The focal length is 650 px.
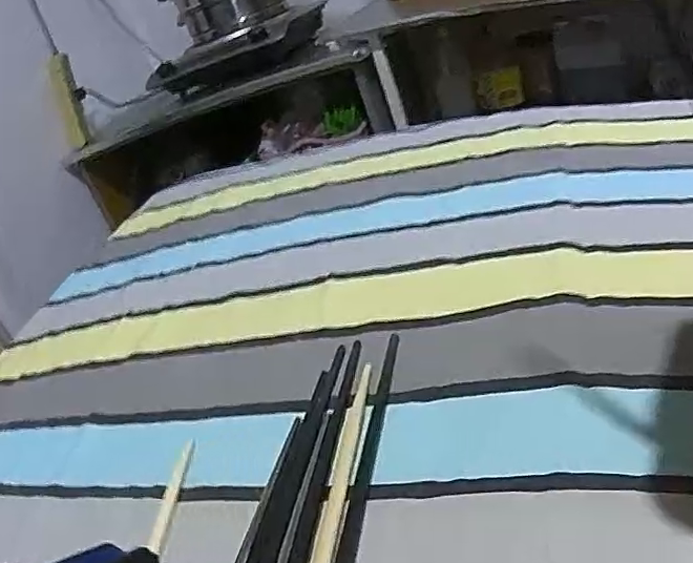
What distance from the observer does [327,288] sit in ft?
1.211

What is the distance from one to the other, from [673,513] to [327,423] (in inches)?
5.76

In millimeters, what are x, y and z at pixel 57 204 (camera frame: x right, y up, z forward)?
(-653, 205, 1372)

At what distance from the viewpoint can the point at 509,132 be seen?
1.627 feet

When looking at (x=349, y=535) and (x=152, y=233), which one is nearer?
(x=349, y=535)

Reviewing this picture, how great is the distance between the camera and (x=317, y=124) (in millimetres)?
1299

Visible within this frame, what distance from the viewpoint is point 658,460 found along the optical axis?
0.196m

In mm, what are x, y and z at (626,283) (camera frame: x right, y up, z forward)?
(129, 4, 283)

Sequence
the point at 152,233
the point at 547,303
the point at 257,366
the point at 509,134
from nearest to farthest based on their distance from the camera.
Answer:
the point at 547,303 → the point at 257,366 → the point at 509,134 → the point at 152,233

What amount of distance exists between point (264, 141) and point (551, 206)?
3.571 feet

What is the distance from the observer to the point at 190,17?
1.338 m

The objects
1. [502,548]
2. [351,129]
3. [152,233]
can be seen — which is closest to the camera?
[502,548]

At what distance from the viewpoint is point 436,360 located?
281mm

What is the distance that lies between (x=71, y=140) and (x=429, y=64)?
0.823 m

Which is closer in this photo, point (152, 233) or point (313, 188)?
point (313, 188)

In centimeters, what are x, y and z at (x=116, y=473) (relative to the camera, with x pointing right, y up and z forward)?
(-11.5, -8.9, 29.5)

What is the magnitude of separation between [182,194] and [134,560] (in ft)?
1.575

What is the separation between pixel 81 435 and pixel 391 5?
128.0cm

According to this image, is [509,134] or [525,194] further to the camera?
[509,134]

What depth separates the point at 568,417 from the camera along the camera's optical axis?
22.6cm

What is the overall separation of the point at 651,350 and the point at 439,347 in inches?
3.70

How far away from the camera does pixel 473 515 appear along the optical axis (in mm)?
203

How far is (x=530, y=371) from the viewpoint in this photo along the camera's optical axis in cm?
25.4
